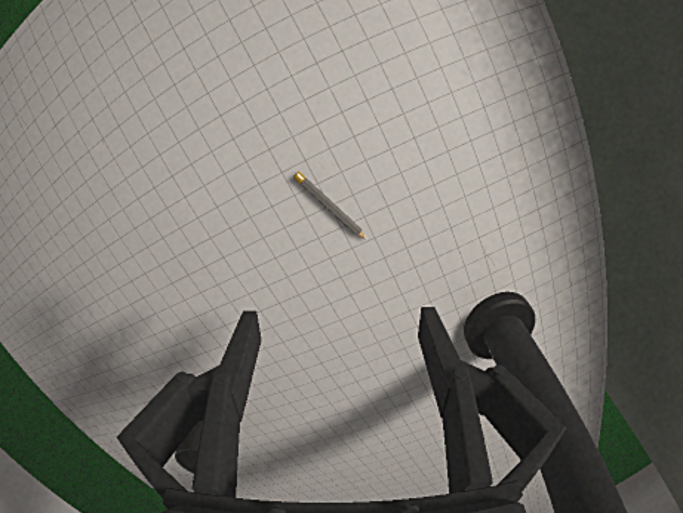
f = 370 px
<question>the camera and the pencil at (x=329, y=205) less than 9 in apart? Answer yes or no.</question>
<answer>no</answer>
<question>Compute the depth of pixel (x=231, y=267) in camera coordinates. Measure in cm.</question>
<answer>37.6 cm</answer>
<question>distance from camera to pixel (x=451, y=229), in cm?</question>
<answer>36.1 cm</answer>
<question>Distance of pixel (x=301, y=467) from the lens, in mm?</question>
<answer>552 mm</answer>
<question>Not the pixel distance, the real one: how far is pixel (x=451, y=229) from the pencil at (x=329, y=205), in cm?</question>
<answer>12.6 cm</answer>
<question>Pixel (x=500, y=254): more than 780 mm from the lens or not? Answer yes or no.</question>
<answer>no</answer>
